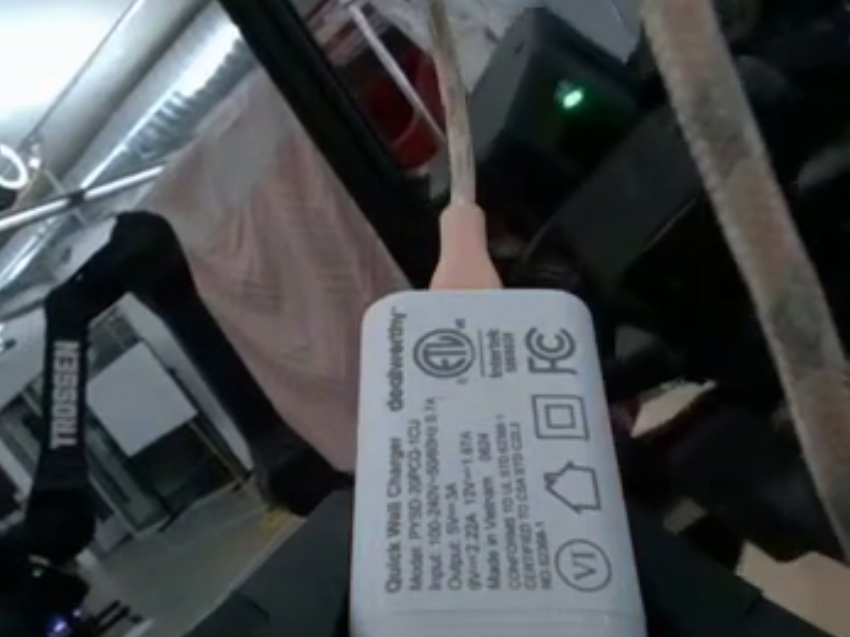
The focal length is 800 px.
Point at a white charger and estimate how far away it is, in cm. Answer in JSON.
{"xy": [498, 633], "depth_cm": 6.9}
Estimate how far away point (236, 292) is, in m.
2.653
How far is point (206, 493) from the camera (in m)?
5.694
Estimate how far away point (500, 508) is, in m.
0.076
